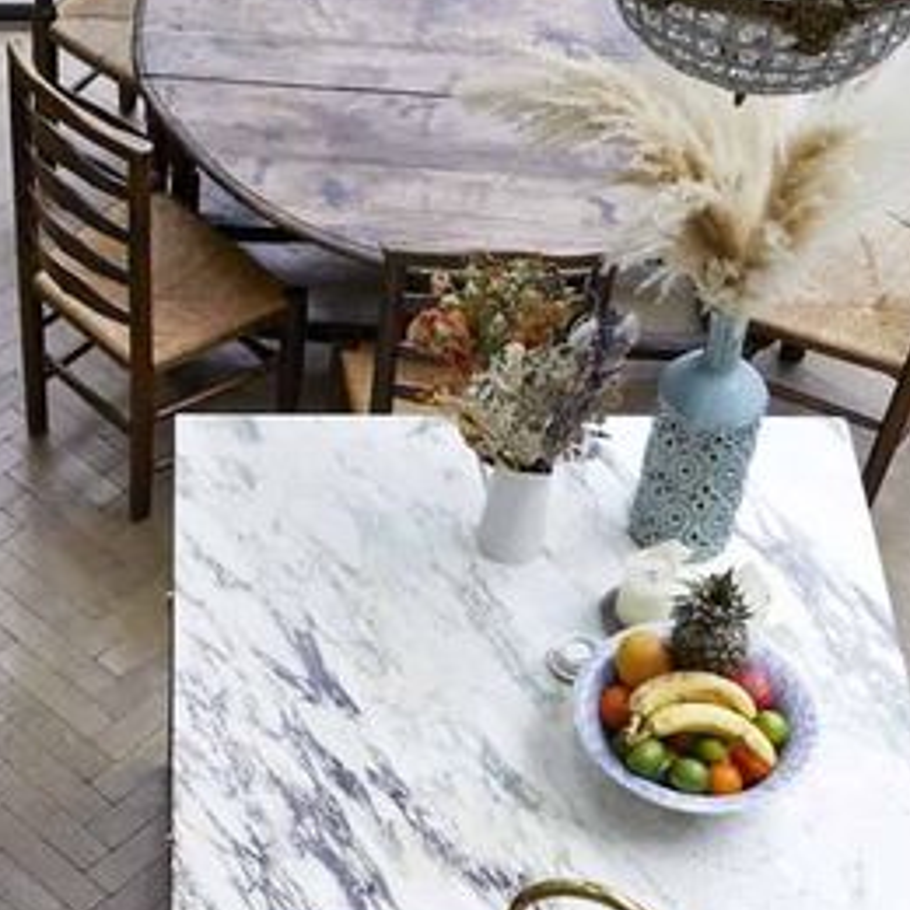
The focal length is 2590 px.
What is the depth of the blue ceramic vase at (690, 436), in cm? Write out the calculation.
Endpoints: (732, 317), (677, 545)
Real size ≈ 34.4 cm
Size in the image = sqrt((732 - 677)^2 + (545 - 317)^2) = 235 px
Distance = focal length * real size / size in the image = 2590 * 34.4 / 235 = 379.1 cm
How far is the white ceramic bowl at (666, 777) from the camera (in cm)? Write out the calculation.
Endpoints: (575, 729), (815, 729)
Real size ≈ 33.3 cm
Size in the image = 815 - 575 = 240 px
Distance = focal length * real size / size in the image = 2590 * 33.3 / 240 = 359.4 cm
